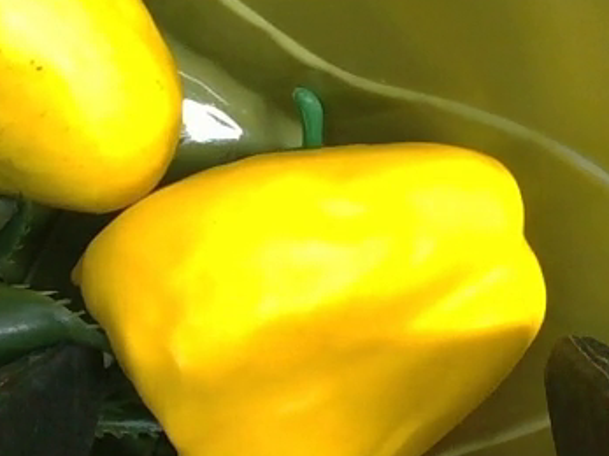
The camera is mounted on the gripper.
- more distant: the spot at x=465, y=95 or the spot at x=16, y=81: The spot at x=465, y=95.
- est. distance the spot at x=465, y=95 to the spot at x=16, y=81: 8.8 cm.
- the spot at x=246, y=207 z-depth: 13.4 cm.
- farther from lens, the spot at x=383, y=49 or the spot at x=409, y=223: The spot at x=383, y=49.
